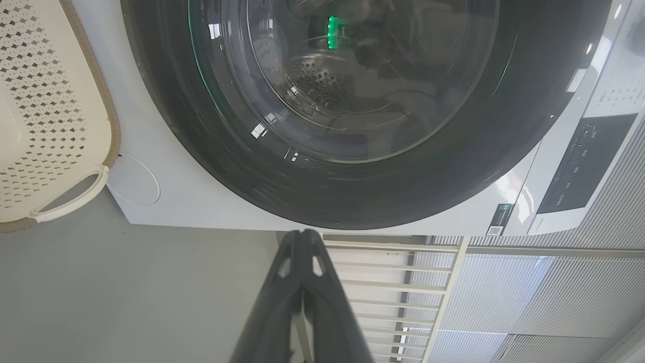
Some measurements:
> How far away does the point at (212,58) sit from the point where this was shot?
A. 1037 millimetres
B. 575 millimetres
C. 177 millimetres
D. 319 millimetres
D
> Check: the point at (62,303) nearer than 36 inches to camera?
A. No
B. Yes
B
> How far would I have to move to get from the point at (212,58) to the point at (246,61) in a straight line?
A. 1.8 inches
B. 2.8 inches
A
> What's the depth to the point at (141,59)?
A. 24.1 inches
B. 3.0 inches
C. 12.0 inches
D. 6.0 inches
C
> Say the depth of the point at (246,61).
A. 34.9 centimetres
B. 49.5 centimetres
A
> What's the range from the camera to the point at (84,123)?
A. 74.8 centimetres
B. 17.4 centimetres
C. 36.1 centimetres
C
